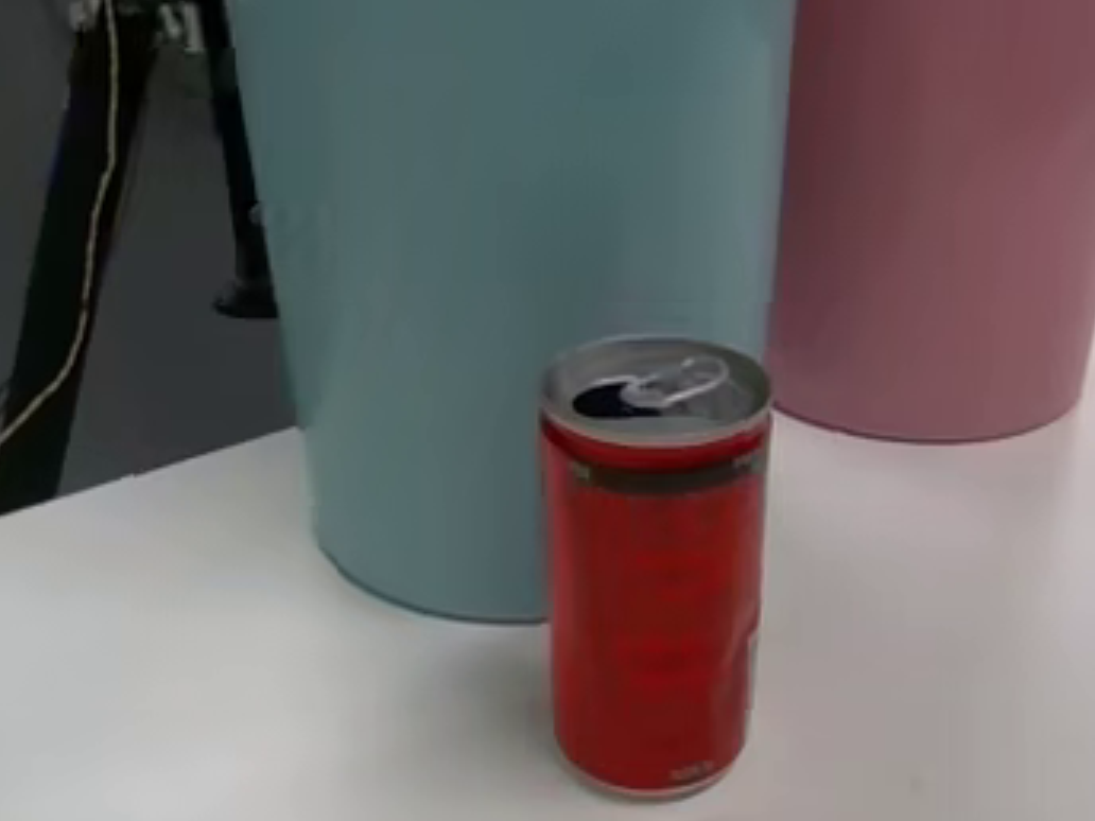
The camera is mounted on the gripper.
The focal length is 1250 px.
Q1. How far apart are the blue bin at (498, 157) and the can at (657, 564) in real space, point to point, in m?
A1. around 0.105 metres

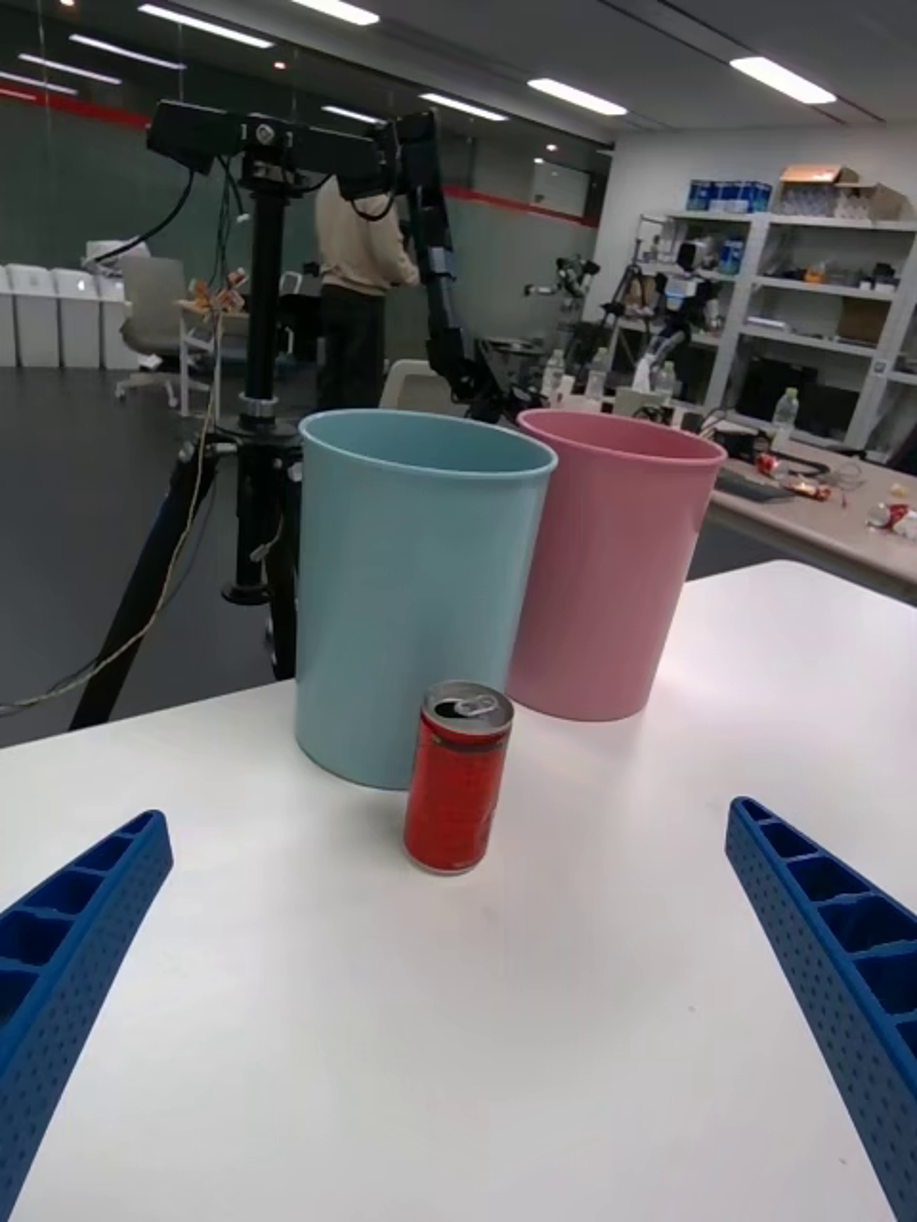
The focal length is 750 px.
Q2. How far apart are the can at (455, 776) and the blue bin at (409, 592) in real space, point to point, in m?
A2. around 0.108 metres

